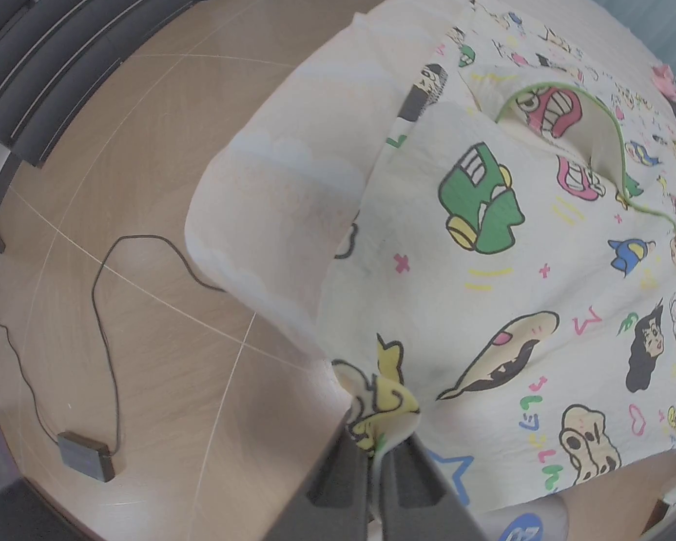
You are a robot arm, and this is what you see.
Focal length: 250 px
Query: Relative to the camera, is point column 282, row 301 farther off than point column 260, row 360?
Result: no
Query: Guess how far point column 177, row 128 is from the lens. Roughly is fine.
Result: 66 centimeters
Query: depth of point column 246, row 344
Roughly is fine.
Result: 52 centimeters
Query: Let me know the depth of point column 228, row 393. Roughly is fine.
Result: 50 centimeters
